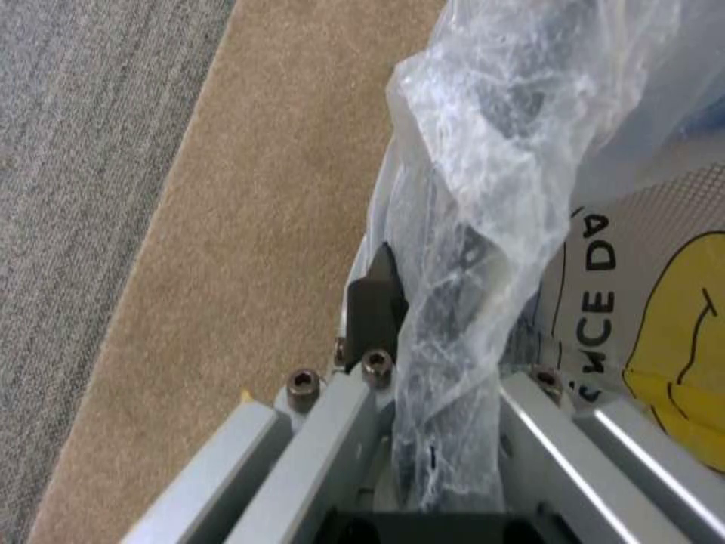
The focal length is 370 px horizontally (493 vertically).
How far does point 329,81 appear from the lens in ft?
1.355

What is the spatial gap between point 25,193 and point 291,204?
1.029ft

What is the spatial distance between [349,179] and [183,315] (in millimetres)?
202

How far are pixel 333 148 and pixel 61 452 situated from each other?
1.185 feet

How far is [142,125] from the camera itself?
16.70 inches

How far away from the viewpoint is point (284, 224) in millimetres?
388

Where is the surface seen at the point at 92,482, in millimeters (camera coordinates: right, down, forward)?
(-265, 153, 357)

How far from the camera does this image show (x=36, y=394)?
1.247 ft

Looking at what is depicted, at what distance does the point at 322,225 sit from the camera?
0.387 metres

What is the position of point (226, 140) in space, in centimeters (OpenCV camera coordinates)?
(-15.1, -11.2, 40.7)

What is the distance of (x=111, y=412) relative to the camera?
1.203 feet

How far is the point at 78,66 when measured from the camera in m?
0.443

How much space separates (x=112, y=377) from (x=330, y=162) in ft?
0.916

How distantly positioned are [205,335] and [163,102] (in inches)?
8.54

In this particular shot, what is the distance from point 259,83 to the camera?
0.417 metres

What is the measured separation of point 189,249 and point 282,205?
0.105 metres

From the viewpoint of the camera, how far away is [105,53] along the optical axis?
44.4 cm

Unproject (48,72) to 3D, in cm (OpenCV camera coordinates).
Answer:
(-38.2, -18.5, 44.3)
